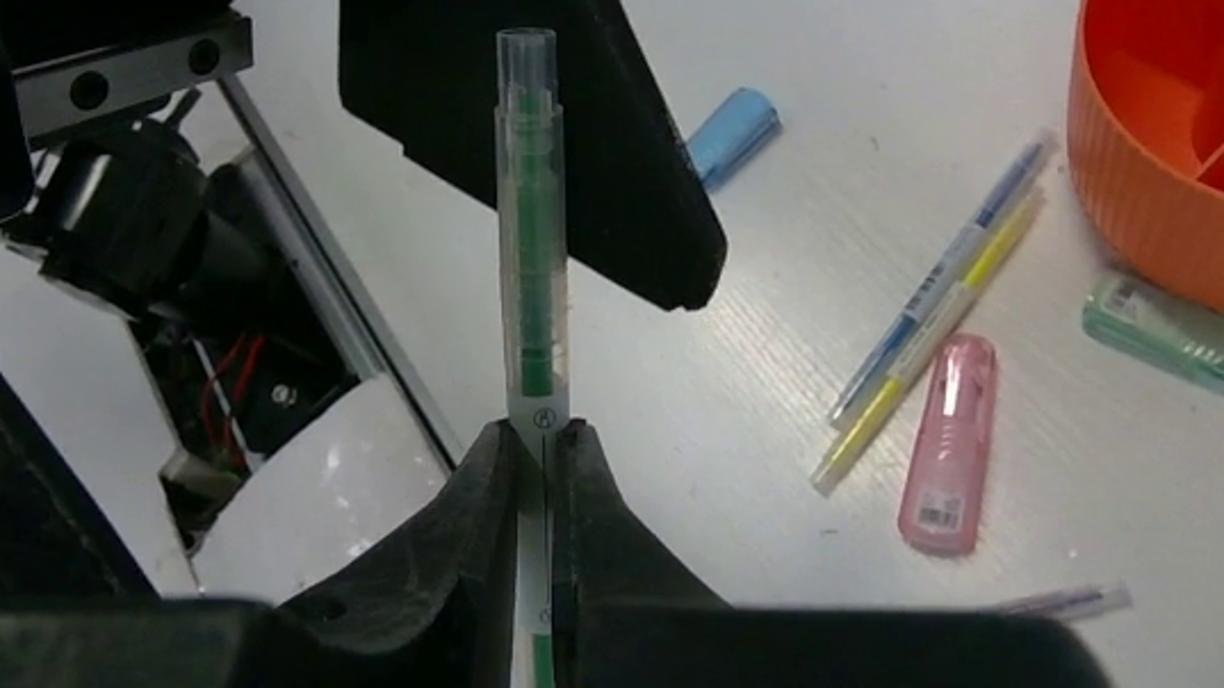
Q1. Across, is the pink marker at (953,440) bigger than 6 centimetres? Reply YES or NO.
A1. NO

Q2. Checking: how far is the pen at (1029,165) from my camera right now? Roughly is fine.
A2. 37 centimetres

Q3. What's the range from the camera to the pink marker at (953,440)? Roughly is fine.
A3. 33 centimetres

